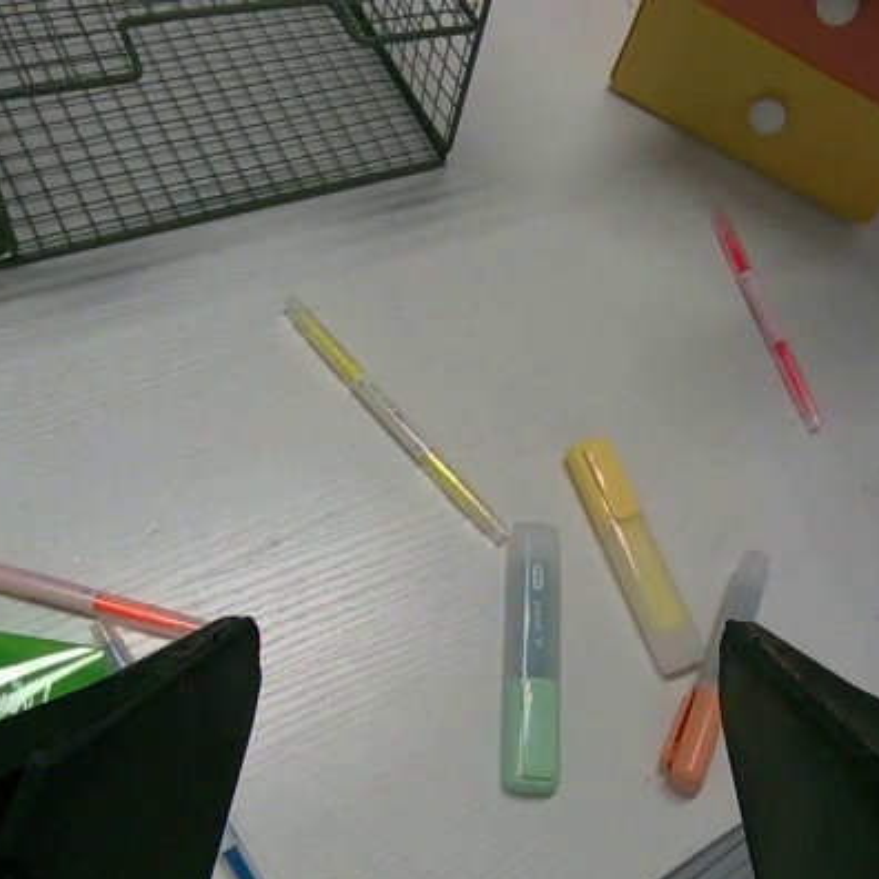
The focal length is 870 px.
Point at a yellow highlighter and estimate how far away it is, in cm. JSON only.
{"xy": [604, 487], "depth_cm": 41.1}
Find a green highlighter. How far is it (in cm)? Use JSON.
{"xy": [529, 627], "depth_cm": 37.7}
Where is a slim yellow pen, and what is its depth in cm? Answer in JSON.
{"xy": [298, 311], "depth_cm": 41.4}
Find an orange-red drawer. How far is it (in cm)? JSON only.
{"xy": [875, 45], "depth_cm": 45.5}
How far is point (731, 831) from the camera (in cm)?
38.1
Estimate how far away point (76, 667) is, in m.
0.32
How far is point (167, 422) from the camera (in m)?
0.38
